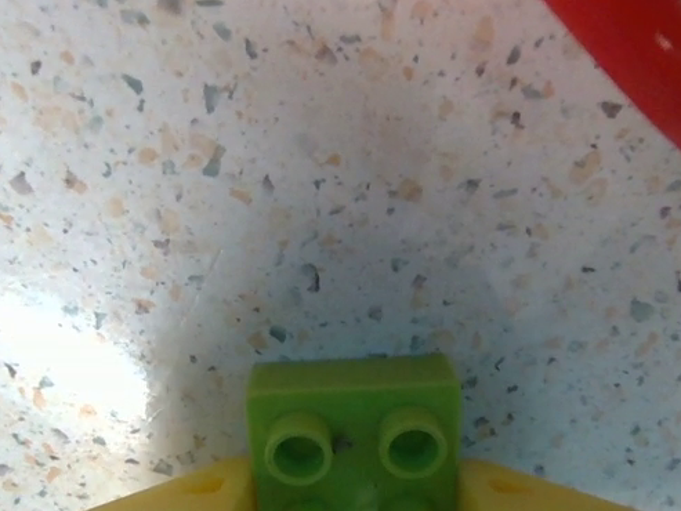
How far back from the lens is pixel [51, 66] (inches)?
2.9 inches or so.
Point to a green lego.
[355, 478]
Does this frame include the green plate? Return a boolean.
False
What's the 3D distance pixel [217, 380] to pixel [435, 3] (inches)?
Roughly 2.5 inches in a straight line.
